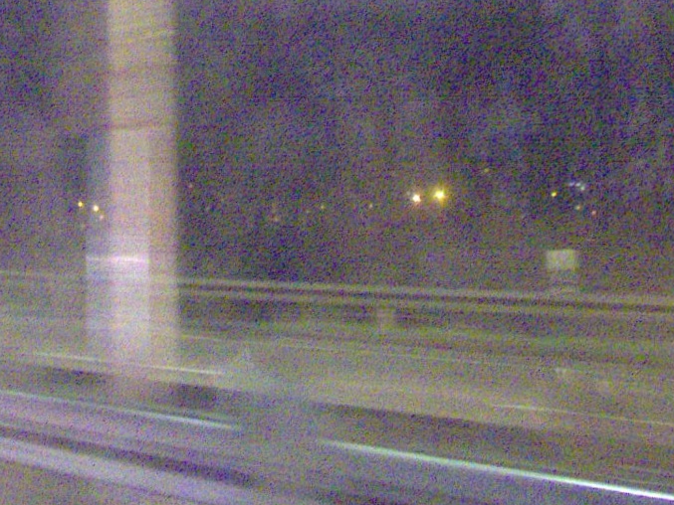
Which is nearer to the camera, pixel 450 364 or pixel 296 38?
pixel 450 364

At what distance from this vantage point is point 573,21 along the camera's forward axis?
157ft

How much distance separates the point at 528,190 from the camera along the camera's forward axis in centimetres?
3770

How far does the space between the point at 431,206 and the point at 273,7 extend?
16137mm

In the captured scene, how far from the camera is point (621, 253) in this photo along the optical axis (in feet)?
56.9

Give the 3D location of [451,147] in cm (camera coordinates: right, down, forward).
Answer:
(211, -197, 2001)

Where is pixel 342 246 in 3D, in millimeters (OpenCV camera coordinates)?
(60, -127, 19179)

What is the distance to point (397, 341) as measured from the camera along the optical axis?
13.8 m

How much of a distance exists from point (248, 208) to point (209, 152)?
157 cm

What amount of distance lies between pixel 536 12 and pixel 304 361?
2807cm

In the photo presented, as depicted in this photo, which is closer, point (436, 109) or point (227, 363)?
point (227, 363)

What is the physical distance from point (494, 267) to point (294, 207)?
4639 mm

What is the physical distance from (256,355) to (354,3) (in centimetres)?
2284

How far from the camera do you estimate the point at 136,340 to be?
14715 mm

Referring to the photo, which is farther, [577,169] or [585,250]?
[577,169]

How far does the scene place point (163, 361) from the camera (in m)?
11.9

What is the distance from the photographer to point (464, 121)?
20.0 meters

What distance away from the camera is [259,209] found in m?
20.3

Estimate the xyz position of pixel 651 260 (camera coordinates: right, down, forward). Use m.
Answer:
(4.70, 0.09, 16.85)

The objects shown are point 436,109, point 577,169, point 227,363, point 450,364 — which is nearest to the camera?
point 227,363

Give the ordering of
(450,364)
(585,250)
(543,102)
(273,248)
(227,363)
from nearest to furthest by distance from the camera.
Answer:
(227,363) < (450,364) < (585,250) < (273,248) < (543,102)

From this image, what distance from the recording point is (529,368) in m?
12.9

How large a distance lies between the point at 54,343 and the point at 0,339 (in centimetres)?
100
